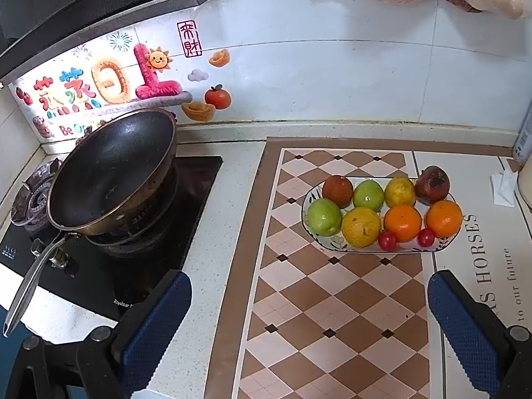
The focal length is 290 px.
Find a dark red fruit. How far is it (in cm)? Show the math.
Location: (432, 184)
Edges: (425, 168), (438, 201)
Span in pixels = √((438 - 425)² + (201 - 168)²) = 35 px
Actual span ≈ 5.9 cm
Distance = focal length · actual span / span in pixels = 290 · 5.9 / 35 = 48.9 cm
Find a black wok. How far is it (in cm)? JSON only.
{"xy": [115, 171], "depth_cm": 53.0}
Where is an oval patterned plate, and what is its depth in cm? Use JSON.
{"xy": [447, 242], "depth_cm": 42.4}
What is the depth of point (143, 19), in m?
0.374
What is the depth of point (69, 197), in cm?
43.5
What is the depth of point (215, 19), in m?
0.461
